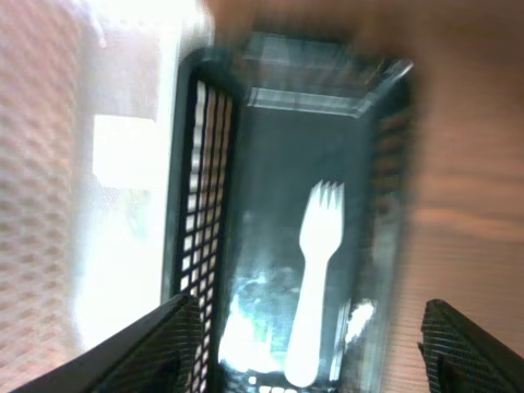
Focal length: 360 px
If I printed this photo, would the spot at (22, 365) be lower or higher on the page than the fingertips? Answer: lower
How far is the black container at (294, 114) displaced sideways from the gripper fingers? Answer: left 0.012 m
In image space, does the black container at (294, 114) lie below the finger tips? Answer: no
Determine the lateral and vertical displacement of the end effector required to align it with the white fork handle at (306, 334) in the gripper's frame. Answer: left 0.003 m, then down 0.144 m
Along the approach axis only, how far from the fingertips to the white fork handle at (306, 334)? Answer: 0.135 m
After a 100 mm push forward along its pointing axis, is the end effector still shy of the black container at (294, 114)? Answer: yes
